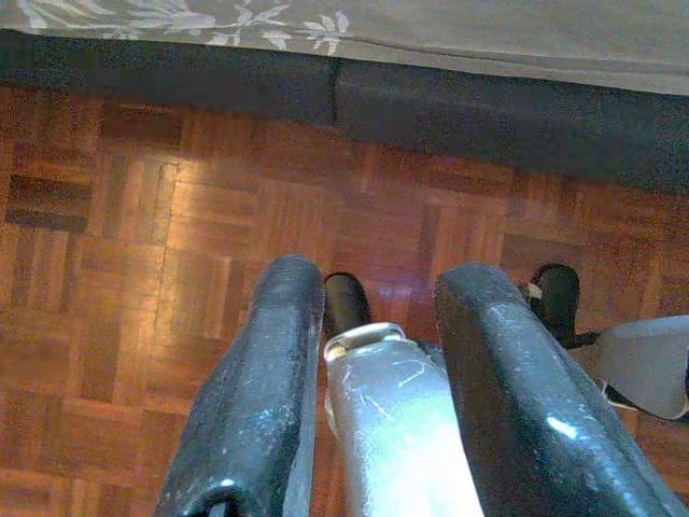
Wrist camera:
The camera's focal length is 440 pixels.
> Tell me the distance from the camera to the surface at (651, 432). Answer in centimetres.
Maybe 67.1 centimetres.
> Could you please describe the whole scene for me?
The camera looks down at a glossy brown parquet floor, with two dark gripper fingers and a silvery-grey part reaching in from the bottom. Along the top is a dark edge with pale fabric above it, which has a white leaf pattern on the left. On the right there is a grey, rounded object with a dark piece beside it.
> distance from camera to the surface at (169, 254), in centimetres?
Roughly 68.2 centimetres.
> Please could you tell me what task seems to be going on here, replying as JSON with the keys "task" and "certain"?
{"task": "unclear; the gripper is held above the floor and may be holding or approaching a silvery-grey object", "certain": false}
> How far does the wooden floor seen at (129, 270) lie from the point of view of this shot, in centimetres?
It's 68.4 centimetres away.
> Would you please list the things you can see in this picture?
I can see two dark gripper fingers, a silvery-grey part between them, a parquet floor, a dark edge with pale leaf-patterned fabric above it, and a grey rounded object with dark pieces nearby.
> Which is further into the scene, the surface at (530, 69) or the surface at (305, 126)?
I think the surface at (305, 126).
